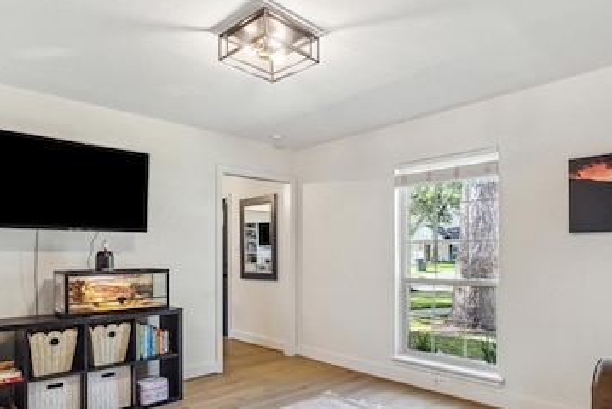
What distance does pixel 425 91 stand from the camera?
11.0ft

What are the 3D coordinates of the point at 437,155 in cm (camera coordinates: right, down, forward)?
(116, -40, 385)

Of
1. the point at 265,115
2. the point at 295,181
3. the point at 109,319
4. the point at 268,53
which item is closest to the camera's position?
the point at 268,53

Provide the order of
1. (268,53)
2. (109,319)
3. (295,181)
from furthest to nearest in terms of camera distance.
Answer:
(295,181)
(109,319)
(268,53)

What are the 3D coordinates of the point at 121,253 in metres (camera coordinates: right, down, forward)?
(-1.61, 0.45, 3.81)

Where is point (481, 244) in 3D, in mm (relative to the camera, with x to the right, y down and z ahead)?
(1485, 355, 3596)

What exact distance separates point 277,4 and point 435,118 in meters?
2.13

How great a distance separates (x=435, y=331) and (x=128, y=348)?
2656 mm

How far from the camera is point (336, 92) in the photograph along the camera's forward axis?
340 cm

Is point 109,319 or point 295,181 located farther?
point 295,181

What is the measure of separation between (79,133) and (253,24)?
2.08 metres

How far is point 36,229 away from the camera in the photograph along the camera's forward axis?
10.7 feet

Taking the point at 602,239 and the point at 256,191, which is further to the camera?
the point at 256,191

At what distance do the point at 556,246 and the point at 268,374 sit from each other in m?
2.84

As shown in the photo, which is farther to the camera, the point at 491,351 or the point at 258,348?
the point at 258,348

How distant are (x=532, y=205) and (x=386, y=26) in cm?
178

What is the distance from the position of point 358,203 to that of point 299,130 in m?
0.95

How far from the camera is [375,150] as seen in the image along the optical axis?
4389 millimetres

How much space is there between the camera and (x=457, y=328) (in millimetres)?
3714

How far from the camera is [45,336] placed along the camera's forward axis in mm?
2913

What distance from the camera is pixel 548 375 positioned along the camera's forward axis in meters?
3.00

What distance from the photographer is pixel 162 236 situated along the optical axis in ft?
13.3

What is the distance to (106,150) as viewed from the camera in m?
3.49
